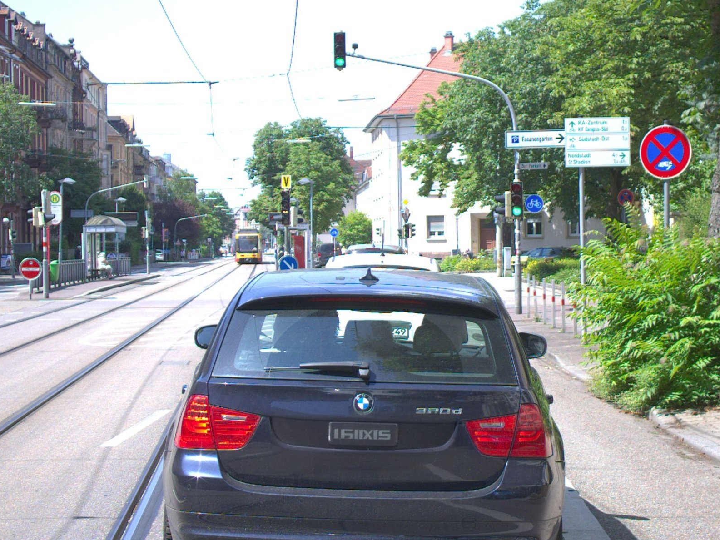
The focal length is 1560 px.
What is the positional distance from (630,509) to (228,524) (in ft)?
13.1

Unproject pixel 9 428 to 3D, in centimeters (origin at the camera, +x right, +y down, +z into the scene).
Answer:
(-300, 135, 1333)

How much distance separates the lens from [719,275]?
610 inches

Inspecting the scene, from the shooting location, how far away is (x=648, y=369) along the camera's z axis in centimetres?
1595

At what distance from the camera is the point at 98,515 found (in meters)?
8.95

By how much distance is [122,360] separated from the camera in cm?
2110

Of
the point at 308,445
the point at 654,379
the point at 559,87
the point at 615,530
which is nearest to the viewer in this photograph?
the point at 308,445

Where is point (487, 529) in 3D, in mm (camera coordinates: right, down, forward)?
(495, 999, 6037)

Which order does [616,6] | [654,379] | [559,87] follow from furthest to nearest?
[559,87] → [616,6] → [654,379]

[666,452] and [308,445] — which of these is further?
[666,452]

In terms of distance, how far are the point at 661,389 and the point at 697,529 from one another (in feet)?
20.2

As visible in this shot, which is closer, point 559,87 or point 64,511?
point 64,511

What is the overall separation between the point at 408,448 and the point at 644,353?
34.0 feet

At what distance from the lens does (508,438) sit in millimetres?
6128

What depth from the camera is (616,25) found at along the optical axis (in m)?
42.6

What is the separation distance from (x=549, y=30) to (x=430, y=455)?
4938 centimetres

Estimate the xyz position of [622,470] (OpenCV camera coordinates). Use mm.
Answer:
(1907, 1450, 11320)

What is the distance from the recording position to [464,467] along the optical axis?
6.07 meters

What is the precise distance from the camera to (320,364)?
7469 mm

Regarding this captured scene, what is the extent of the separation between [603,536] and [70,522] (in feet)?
9.67

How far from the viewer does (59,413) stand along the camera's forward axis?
14.3 metres

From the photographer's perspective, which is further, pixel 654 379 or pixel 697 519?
pixel 654 379

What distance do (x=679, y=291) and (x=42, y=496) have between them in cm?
828
